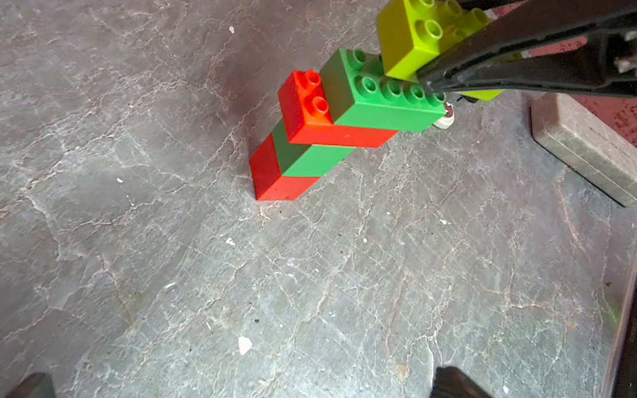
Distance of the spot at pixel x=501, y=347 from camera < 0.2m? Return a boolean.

false

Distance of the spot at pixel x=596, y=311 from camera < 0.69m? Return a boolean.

true

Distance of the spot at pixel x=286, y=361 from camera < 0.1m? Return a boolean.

false

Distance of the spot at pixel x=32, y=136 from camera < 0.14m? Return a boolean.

false

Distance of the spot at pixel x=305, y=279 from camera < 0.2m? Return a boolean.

false

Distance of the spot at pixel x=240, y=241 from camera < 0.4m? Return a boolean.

true

